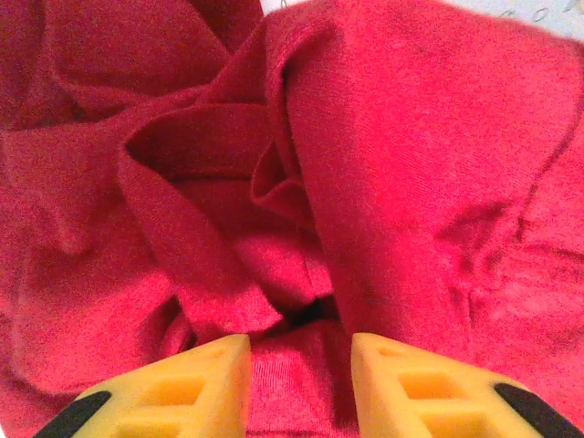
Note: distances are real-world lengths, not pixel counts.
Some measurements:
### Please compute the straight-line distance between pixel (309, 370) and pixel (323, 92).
3.4 inches

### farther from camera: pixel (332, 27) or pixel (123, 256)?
pixel (123, 256)

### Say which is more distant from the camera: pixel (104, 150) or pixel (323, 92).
pixel (104, 150)

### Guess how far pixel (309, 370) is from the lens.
4.6 inches

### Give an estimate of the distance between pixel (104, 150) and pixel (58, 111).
1.0 inches

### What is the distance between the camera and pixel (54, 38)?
4.7 inches

